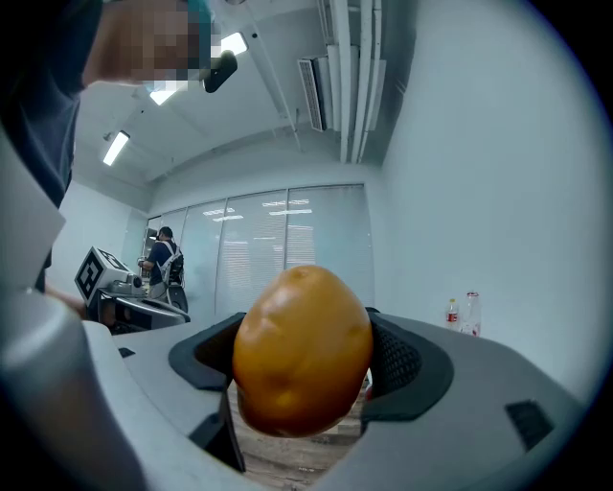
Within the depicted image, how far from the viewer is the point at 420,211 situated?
1.011 meters

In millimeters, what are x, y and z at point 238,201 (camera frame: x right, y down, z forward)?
(-1155, -709, 2287)

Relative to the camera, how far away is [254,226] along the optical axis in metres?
2.130

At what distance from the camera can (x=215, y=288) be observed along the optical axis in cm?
203.8

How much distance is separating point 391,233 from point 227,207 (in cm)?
258.3

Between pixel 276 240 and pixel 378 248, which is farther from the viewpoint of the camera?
pixel 276 240

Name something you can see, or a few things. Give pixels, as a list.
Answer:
- potato [301, 350]

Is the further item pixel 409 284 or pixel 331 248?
pixel 331 248

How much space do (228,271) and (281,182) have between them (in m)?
1.624

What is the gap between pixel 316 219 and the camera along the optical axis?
1.968 metres

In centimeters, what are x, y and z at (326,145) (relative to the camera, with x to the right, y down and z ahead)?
(35.0, -168.0, 218.6)

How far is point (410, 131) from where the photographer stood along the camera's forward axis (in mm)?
951

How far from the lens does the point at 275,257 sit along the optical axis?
196.6cm

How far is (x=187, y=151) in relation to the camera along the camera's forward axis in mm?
2276

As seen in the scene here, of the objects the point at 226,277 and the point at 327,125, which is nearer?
the point at 327,125

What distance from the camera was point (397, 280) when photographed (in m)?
1.457

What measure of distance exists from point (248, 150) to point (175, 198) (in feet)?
7.017

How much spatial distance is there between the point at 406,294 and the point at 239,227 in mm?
2383
